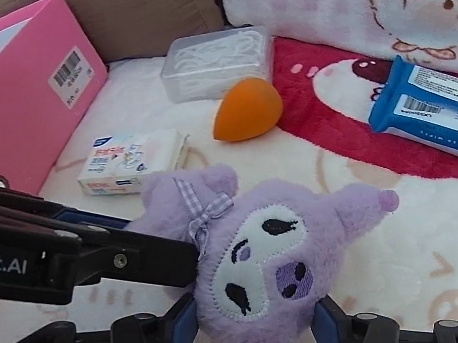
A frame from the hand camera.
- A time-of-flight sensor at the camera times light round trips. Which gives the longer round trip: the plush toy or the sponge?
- the sponge
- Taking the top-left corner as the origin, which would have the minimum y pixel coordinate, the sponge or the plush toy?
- the sponge
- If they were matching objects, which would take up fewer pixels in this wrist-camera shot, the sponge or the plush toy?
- the sponge
